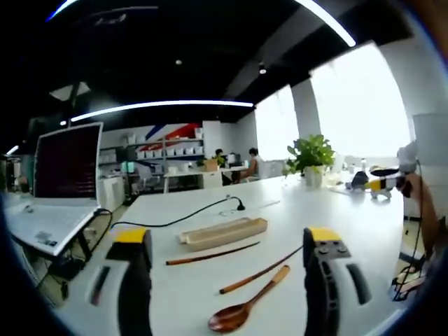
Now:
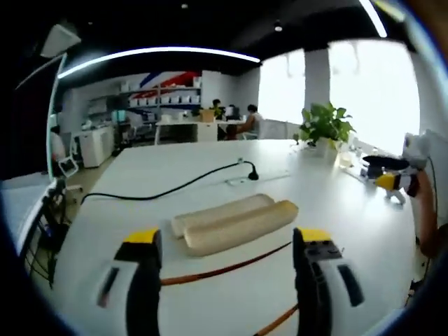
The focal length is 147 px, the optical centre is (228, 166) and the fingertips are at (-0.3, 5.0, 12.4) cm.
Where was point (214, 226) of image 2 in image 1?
[210, 234]
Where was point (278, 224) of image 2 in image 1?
[255, 230]
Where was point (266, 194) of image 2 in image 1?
[248, 217]
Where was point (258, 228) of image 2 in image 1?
[244, 233]
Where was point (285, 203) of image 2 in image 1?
[259, 220]
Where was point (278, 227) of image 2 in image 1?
[256, 233]
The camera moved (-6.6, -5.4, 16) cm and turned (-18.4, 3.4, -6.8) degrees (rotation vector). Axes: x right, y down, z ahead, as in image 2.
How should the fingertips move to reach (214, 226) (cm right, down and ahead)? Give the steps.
Match in image 1: (210, 234)
Lens distortion: too large to triangulate
Estimated depth: about 22.5 cm
Right of the camera: about -2.2 cm
Down from the camera: about 9.8 cm
Offset = (right, down, depth) - fingertips = (-2.2, 9.8, 22.5) - (-0.3, 5.0, 12.4) = (-1.9, 4.8, 10.1) cm
Between the fingers? no
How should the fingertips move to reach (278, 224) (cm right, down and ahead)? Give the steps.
Match in image 1: (255, 230)
Lens distortion: small
Corrected for the turn = (255, 230) rotated by (18.4, -3.4, 6.8) degrees = (240, 181)
Shift in y = 181 - 224 = -43 px
Pixels from centre = 181 - 166 = 15 px
Depth = (focal length * move down - pixels from centre * move ahead) / shift = (147 * (-5.4) - 15 * 16) / (-43) = (-793.8 - 240) / (-43) = -1033.8 / (-43) = 24.0 cm
Right of the camera: about 9.1 cm
Down from the camera: about 10.5 cm
Offset = (right, down, depth) - fingertips = (9.1, 10.5, 24.0) - (-0.3, 5.0, 12.4) = (9.4, 5.5, 11.6) cm
Between the fingers? no
